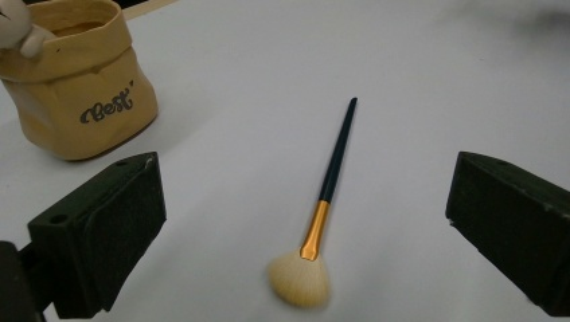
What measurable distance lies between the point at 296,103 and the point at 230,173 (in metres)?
0.085

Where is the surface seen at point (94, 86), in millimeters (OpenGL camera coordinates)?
(-111, 44, -169)

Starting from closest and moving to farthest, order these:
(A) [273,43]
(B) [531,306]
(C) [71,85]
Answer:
(B) [531,306] < (C) [71,85] < (A) [273,43]

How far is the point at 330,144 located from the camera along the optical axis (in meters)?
0.199

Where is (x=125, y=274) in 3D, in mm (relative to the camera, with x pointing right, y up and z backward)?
(-40, -28, -72)

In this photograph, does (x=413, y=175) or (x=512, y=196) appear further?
(x=413, y=175)

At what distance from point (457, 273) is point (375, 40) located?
25.0cm

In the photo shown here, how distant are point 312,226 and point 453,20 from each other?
13.27 inches

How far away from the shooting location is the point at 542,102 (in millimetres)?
232

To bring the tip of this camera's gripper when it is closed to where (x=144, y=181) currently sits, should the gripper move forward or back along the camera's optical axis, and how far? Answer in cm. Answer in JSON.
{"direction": "back", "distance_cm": 2.9}

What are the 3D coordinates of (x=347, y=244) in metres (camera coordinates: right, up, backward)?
(0.032, -0.042, -0.148)

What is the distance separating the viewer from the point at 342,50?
0.961ft

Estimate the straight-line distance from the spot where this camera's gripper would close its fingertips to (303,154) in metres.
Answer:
0.081

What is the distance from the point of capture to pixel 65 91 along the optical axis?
16.1 cm

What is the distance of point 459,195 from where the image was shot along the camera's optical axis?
0.087 metres

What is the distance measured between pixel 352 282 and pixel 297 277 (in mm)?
26

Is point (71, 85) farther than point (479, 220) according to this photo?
Yes

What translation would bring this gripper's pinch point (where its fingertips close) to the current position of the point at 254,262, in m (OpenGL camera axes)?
(-0.025, -0.047, -0.029)

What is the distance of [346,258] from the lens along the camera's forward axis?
0.143 metres

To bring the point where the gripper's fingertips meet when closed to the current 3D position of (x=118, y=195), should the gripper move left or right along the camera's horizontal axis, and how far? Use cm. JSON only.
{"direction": "left", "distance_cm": 5.0}

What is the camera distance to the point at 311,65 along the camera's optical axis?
273 mm

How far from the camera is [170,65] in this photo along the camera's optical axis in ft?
0.898

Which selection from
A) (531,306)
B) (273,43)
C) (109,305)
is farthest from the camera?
(273,43)

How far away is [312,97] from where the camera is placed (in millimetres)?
237

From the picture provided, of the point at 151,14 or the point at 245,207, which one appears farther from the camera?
the point at 151,14

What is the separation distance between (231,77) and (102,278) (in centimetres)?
22.0

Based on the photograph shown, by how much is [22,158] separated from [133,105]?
8.0 centimetres
